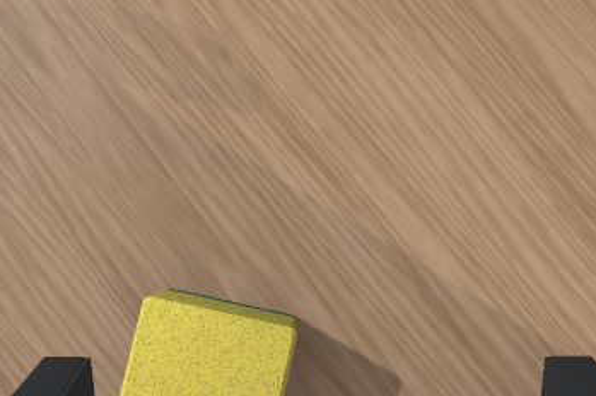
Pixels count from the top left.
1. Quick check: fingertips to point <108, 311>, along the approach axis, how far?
Looks like 6.4 in.
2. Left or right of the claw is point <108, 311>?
Point <108, 311>? left.
